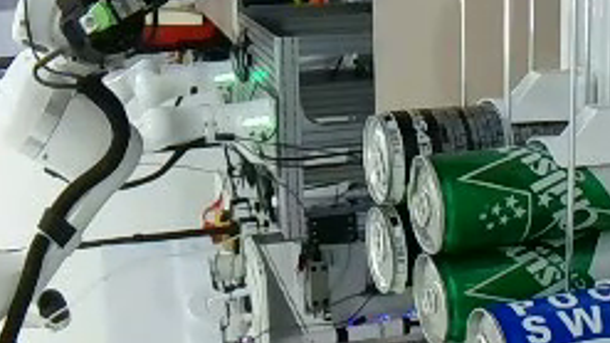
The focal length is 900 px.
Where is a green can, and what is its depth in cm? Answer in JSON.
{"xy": [472, 198], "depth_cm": 45.6}
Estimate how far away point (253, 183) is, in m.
2.962
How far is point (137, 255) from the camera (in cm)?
321.4
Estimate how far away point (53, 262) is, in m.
0.924
